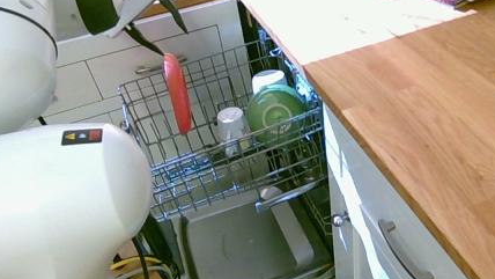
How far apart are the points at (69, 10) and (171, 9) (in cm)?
46.4
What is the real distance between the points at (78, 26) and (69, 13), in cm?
2.3
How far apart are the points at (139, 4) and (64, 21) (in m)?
0.457
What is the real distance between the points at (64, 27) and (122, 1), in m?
0.460
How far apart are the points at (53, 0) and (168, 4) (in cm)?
47.4
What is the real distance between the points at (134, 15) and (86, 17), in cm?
45.4
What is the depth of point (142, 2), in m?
0.974
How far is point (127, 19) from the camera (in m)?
0.979
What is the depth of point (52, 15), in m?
0.530
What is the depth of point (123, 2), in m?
0.973
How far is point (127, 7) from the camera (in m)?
0.975
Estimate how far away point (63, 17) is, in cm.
53.7
